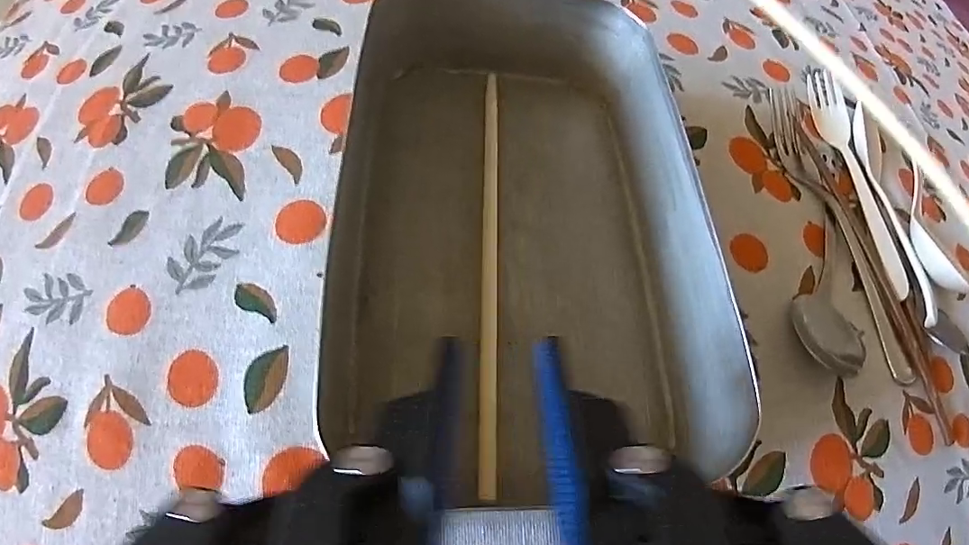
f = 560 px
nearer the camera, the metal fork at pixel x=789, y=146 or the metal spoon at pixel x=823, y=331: metal spoon
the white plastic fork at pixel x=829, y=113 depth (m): 0.298
